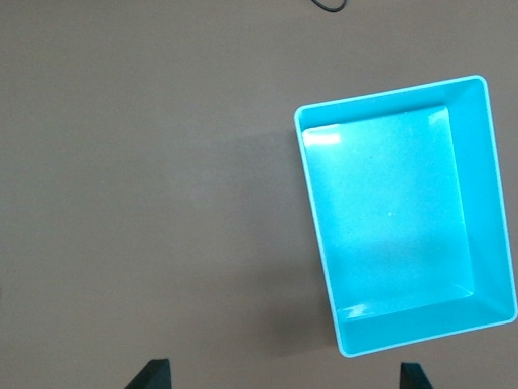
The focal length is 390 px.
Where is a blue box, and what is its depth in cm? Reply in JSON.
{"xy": [423, 328], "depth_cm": 53.0}
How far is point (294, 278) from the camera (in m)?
0.59
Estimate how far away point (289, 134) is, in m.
0.57
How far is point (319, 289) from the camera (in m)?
0.59
